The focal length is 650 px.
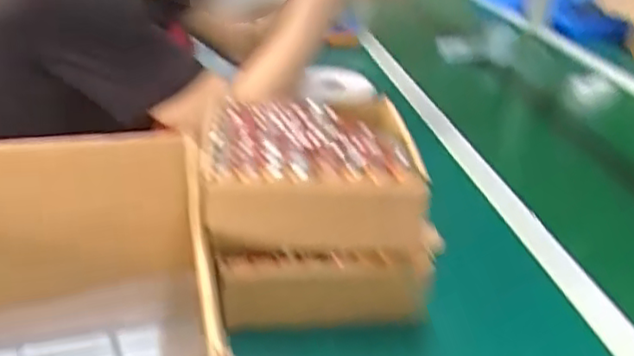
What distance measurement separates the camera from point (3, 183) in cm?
65.8

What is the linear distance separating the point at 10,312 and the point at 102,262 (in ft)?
0.418

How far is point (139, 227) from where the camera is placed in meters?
0.712

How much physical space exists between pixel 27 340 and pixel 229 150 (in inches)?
15.21

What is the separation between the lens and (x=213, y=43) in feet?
4.395

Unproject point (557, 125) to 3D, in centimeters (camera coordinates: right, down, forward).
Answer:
(63.7, -13.8, 171.6)

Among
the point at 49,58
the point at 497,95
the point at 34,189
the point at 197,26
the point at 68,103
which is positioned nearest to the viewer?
the point at 34,189

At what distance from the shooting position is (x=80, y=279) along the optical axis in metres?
0.743

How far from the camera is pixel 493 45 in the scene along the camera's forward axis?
4.316 feet

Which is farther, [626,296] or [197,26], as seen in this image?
[626,296]

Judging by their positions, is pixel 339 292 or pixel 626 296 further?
pixel 626 296

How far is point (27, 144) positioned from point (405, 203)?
1.317 ft

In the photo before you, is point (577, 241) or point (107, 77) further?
point (577, 241)

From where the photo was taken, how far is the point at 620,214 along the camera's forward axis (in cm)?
185.8

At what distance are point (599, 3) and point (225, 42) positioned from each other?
87.3 cm

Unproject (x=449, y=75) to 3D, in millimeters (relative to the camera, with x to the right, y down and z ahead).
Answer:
(282, -218, 1378)

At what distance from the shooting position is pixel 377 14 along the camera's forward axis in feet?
4.159

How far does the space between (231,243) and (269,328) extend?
0.091 meters

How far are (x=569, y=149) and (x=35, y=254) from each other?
1462 mm

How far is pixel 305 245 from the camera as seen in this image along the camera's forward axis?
0.572 meters

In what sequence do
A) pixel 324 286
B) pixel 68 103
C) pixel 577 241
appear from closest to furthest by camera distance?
1. pixel 324 286
2. pixel 68 103
3. pixel 577 241

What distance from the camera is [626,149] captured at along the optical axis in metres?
1.750

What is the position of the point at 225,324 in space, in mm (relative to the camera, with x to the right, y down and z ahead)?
(-82, 132, 584)
